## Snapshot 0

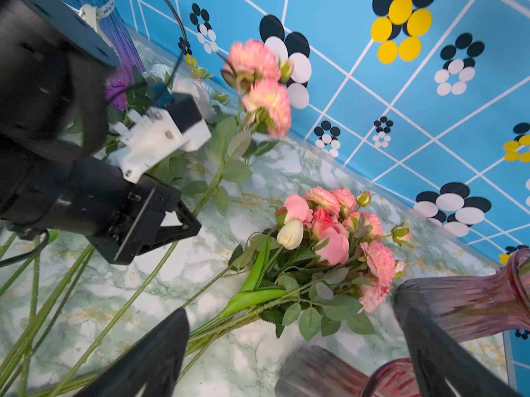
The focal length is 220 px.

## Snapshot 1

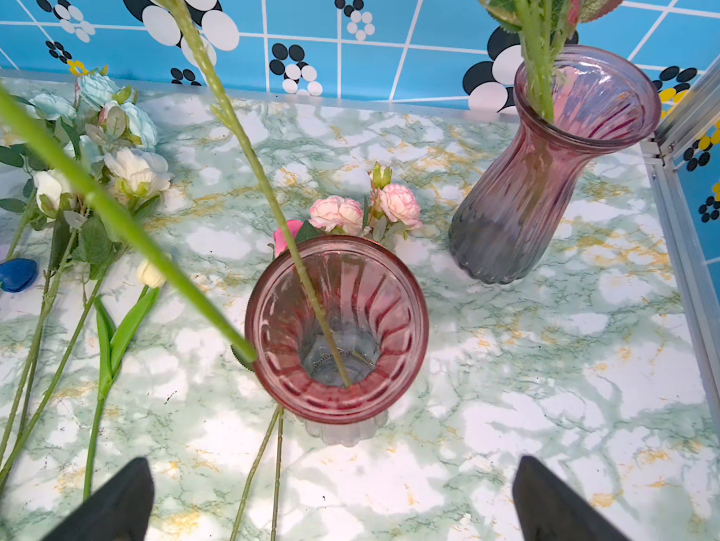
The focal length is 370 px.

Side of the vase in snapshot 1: right.
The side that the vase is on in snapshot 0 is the right.
